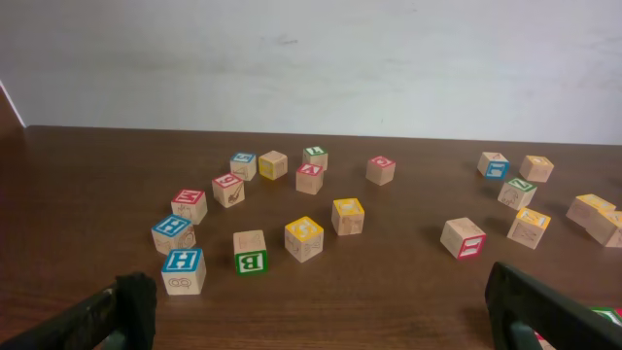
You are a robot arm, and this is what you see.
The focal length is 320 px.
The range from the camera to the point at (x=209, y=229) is 37.0cm.
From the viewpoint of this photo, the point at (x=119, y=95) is 60.1cm away.
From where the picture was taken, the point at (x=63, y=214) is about 38.9cm away.
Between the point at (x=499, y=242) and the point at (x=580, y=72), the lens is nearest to the point at (x=499, y=242).
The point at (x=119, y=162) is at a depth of 50.6cm.
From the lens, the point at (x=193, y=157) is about 53.1cm away.
